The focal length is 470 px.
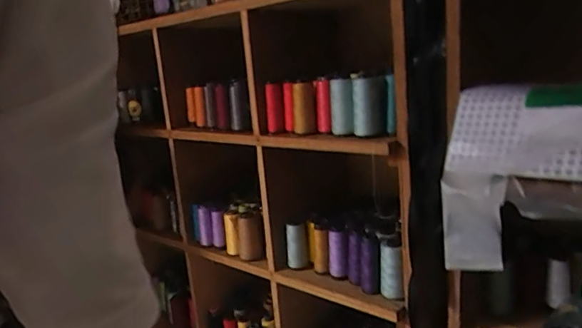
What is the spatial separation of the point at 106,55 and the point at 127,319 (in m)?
0.141

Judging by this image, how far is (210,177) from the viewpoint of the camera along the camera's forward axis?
1315 mm

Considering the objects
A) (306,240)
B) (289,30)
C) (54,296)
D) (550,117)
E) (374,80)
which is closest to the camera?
(54,296)

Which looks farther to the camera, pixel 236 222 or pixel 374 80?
pixel 236 222

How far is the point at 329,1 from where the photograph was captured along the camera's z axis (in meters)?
0.835

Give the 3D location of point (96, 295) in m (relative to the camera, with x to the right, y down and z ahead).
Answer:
(-0.102, 0.069, 0.245)

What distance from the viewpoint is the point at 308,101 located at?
936 mm

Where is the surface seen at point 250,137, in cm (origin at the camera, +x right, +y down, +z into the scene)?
(-8.9, -5.8, 103.7)

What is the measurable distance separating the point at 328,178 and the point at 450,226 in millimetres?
459

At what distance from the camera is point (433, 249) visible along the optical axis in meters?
0.790

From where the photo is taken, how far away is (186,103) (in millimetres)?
1215

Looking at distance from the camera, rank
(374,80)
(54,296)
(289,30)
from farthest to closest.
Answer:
(289,30) → (374,80) → (54,296)

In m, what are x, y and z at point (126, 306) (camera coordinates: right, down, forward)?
(-0.089, 0.077, 0.253)

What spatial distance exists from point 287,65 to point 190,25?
1.066ft

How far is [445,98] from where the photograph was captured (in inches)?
27.99

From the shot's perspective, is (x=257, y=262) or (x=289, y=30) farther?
(x=257, y=262)

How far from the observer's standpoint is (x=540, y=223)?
627 millimetres

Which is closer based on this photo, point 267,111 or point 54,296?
point 54,296

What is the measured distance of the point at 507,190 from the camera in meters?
0.640

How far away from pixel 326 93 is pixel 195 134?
1.506 ft

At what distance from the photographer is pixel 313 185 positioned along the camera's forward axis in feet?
3.649

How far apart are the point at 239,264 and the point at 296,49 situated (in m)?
0.557

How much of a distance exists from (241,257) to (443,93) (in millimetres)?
665
